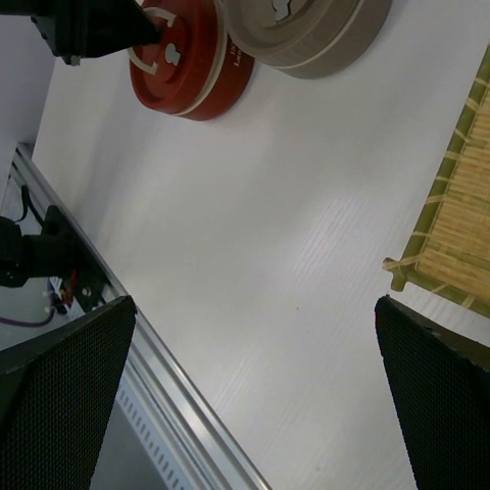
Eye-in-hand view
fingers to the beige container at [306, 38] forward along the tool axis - 19.7 centimeters.
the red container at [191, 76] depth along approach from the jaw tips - 25.2 centimeters.
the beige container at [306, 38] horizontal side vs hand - Right.
